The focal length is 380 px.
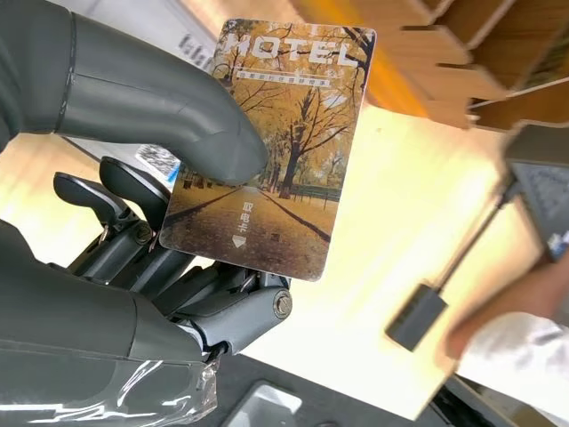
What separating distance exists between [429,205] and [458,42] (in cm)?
23.3

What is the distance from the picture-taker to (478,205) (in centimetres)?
42.5

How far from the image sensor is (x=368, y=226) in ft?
1.163

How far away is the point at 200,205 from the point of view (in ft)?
0.420

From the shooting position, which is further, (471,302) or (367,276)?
(471,302)

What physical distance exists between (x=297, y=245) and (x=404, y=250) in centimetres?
29.5

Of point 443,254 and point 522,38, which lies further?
point 443,254

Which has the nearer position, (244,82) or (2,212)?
(244,82)

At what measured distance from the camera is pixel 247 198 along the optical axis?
0.125m

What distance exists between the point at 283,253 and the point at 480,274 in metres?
0.430

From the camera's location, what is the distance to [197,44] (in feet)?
0.780

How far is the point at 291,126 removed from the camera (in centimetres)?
12.4

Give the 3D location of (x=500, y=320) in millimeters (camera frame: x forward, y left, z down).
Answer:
(466, -253, 126)

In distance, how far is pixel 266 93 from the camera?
12.7 centimetres

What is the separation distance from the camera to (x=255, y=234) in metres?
0.124

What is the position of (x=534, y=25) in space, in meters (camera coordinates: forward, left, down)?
(0.194, -0.120, -0.091)

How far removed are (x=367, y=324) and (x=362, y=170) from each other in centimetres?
17.0

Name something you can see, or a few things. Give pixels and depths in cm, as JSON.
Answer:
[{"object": "card", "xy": [272, 143], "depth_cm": 12.5}]
